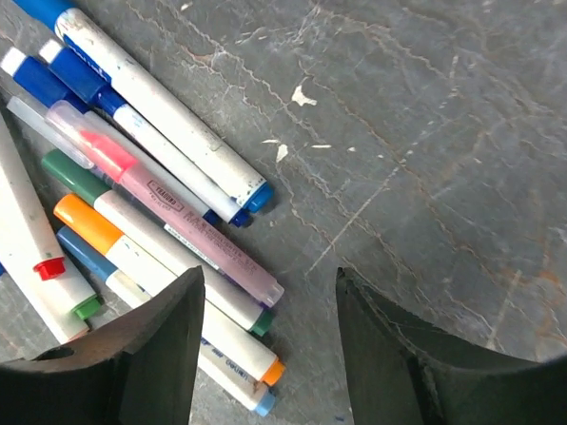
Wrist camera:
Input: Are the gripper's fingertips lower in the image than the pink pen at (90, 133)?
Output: Yes.
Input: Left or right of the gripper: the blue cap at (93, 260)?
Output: left
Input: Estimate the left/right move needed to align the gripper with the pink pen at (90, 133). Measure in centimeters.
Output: left: 7.4
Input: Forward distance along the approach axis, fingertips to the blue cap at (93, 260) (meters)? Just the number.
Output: 0.022
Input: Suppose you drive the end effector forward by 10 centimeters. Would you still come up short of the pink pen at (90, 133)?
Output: No.
